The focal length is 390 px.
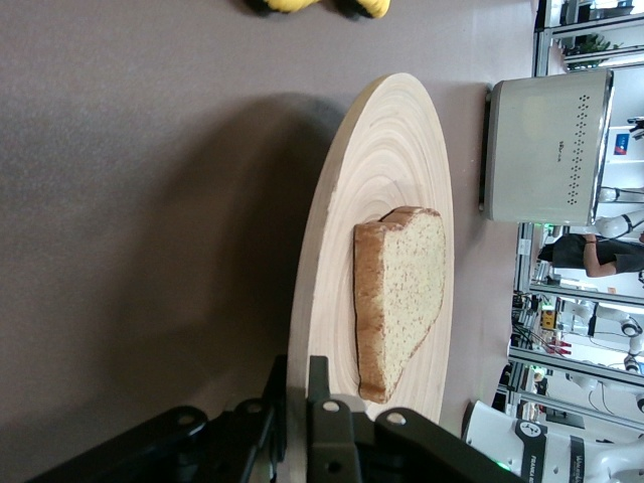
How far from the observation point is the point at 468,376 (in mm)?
784

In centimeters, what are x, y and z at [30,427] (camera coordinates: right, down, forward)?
(-9.6, 5.9, 12.6)

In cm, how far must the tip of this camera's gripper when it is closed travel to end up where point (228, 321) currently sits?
5.6

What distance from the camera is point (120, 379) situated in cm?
15.1

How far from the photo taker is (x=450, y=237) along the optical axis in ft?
1.20

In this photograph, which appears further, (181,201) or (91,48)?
(181,201)

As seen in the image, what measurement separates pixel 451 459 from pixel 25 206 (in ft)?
0.46

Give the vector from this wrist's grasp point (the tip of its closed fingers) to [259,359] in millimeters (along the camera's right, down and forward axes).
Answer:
(-27, 2, 56)

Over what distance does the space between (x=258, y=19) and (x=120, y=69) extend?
85 millimetres

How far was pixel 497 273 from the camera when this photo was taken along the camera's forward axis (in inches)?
38.98

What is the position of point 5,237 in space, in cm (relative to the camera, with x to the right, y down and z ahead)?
(-9.6, -0.2, 11.6)

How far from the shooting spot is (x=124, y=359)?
0.499ft

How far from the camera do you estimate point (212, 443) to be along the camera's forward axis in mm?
94

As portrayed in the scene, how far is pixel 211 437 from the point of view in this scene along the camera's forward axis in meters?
0.11

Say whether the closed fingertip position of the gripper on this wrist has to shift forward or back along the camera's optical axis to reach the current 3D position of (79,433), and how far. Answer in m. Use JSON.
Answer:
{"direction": "back", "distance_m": 0.024}

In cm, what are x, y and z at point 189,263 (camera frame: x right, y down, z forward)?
(-6.0, 0.8, 17.4)

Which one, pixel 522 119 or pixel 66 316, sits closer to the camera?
pixel 66 316

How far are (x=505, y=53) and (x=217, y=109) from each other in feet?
2.68

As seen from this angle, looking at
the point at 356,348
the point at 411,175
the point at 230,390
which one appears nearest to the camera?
the point at 230,390

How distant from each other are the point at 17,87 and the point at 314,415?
0.430 feet

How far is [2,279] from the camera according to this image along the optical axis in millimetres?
116

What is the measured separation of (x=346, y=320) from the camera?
0.727 ft

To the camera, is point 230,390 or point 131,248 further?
point 230,390

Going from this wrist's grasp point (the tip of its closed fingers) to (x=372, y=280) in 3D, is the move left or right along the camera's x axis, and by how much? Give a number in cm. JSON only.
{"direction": "right", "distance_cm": 3.7}

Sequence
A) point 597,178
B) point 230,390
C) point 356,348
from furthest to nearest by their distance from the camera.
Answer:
point 597,178
point 356,348
point 230,390

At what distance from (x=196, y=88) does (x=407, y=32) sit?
26.3 cm

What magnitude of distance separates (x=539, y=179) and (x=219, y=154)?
2.053ft
